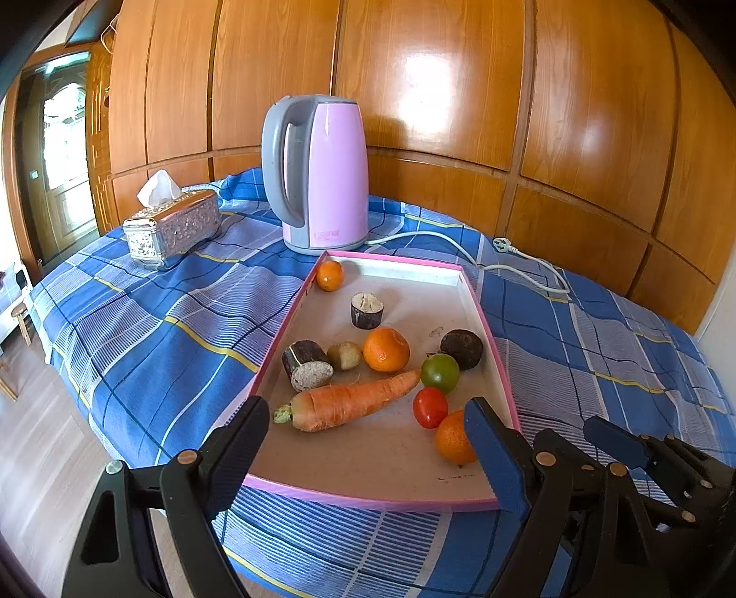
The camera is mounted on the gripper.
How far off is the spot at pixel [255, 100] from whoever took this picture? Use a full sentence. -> From where the picture was taken, the spot at pixel [255, 100] is about 49.6 cm away.
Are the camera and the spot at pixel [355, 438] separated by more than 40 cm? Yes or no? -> no
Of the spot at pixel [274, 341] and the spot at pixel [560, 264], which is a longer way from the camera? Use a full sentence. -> From the camera's viewpoint, the farther of the spot at pixel [274, 341] and the spot at pixel [560, 264] is the spot at pixel [560, 264].
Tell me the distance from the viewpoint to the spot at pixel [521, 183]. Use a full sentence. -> The camera is separated from the spot at pixel [521, 183] by 45.5 cm.
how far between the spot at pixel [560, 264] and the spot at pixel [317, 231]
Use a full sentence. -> The segment joining the spot at pixel [560, 264] and the spot at pixel [317, 231] has a length of 51.2 cm.
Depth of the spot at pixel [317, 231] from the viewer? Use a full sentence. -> The picture puts the spot at pixel [317, 231] at a depth of 39.6 cm.
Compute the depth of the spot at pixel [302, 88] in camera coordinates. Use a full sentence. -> Along the camera's viewing axis, the spot at pixel [302, 88] is 46.0 cm out.
